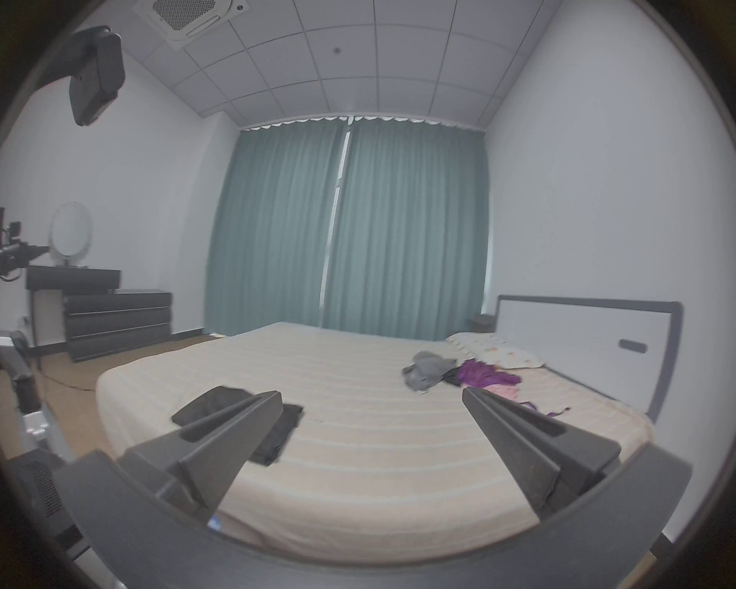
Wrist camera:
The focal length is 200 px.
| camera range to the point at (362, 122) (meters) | 1.931 |
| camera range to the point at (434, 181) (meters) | 1.895 |
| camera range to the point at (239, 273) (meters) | 2.085 |
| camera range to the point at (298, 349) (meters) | 1.072 |
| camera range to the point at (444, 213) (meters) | 1.896 |
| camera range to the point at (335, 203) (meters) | 1.958 |
